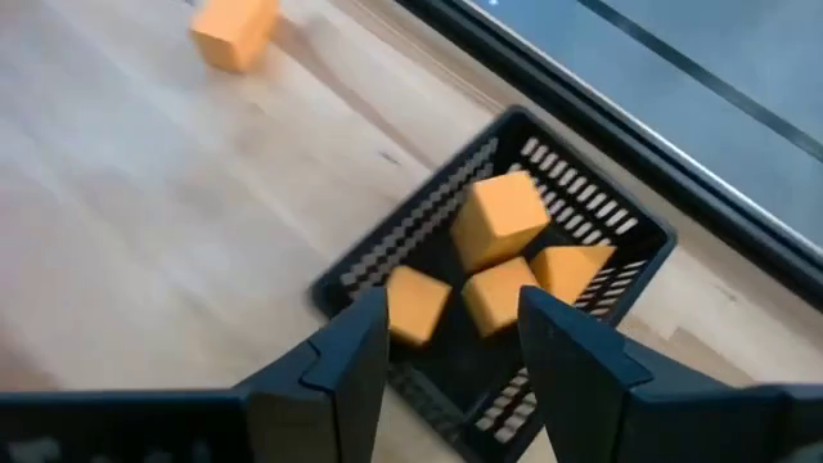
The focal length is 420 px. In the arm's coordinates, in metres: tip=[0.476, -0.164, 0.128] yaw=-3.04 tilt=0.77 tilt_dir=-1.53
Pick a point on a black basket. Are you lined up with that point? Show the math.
Black basket: at (458, 378)
Going straight down, the gripper lands at: (425, 361)
Gap right in the picture ≈ 0.018 m
Gap up in the picture ≈ -0.008 m
Picture right, in the arm's axes = (cos(yaw), sin(yaw)) = (cos(-3.04), sin(-3.04)) = (-0.995, -0.101)
Picture up, in the arm's axes = (-sin(yaw), cos(yaw)) = (0.101, -0.995)
Move = gap right × picture right + gap up × picture up = 0.018 × (-0.995, -0.101) + (-0.008) × (0.101, -0.995) = (-0.019, 0.006) m
New position = tip + move = (0.476, -0.164) + (-0.019, 0.006) = (0.457, -0.158) m
Length of the move = √((-0.019)² + 0.006²) = 0.01992 m
Lined up (within 0.02 m)? 0.01992 < 0.02, so yes
